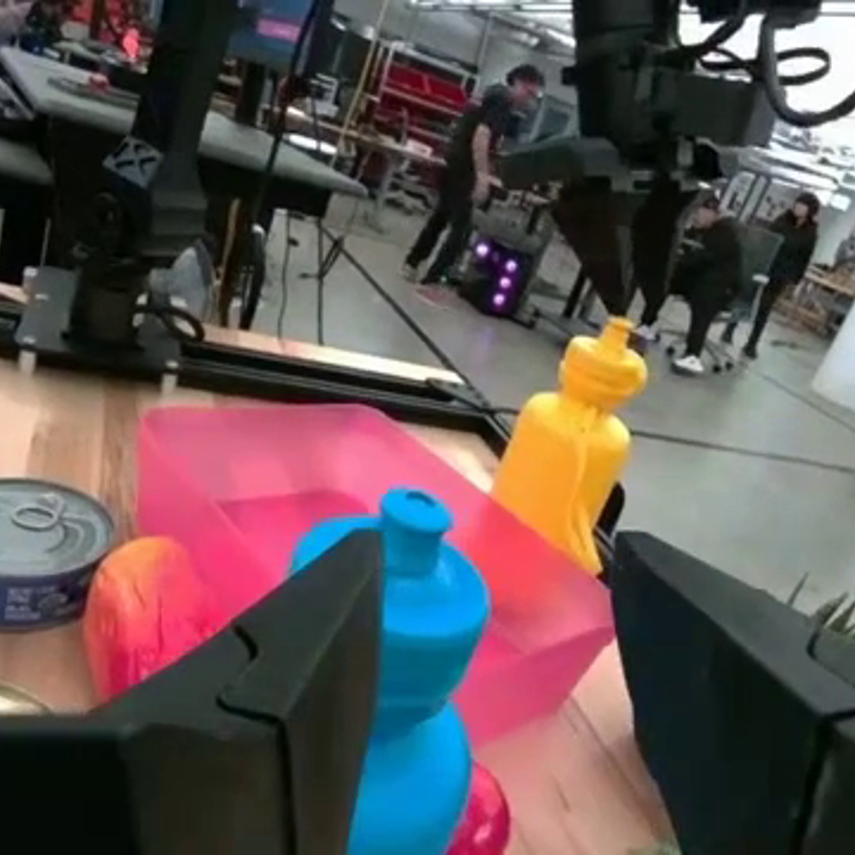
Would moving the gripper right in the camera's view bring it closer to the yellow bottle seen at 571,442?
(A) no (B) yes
(B) yes
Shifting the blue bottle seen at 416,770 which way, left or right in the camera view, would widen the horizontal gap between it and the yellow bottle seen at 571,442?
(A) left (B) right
(A) left
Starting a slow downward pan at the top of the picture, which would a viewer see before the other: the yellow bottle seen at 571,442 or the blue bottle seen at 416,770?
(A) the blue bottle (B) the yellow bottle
(B) the yellow bottle
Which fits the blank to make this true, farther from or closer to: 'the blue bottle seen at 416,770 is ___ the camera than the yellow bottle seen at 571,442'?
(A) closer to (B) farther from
(A) closer to
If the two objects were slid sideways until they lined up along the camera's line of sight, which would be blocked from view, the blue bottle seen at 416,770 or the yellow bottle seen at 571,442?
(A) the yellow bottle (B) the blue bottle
(A) the yellow bottle
